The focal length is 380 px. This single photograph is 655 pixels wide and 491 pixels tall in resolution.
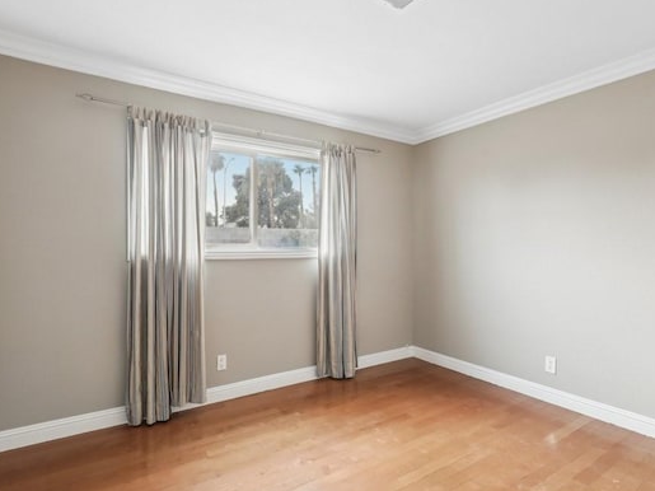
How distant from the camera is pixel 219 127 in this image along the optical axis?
3.16 meters

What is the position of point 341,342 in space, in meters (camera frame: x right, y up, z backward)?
(0.14, -0.97, -3.74)

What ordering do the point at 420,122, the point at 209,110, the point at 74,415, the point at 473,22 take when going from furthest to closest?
the point at 420,122 > the point at 209,110 > the point at 74,415 > the point at 473,22

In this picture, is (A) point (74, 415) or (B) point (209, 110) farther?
(B) point (209, 110)

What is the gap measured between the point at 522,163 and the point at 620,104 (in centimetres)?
81

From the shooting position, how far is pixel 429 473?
2132mm

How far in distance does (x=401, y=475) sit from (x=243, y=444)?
3.39ft

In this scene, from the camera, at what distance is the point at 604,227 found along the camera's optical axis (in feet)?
9.06

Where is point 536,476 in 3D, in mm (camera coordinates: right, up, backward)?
(1180, -1304, -2093)

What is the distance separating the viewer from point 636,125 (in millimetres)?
2596

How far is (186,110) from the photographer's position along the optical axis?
9.95 ft

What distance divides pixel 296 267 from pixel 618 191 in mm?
2656

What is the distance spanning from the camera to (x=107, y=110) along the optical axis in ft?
8.95

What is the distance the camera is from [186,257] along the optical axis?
2.92 metres

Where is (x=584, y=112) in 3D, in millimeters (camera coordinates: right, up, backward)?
(2008, 1039, -2882)

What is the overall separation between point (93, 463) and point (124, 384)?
22.9 inches

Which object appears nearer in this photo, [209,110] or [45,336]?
[45,336]

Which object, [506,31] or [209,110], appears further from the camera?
[209,110]

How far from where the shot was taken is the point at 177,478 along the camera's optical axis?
6.93 feet

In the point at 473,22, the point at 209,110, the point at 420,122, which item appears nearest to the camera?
the point at 473,22

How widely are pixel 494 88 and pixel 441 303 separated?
2178 millimetres

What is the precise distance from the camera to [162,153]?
9.33 ft

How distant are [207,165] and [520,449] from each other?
9.98 ft
